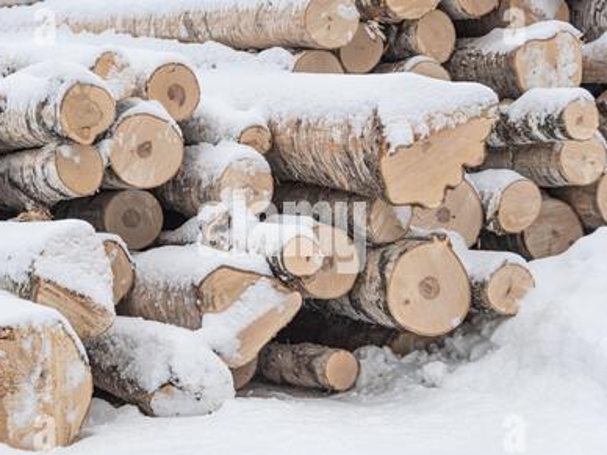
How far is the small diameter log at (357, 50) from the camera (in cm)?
608.6
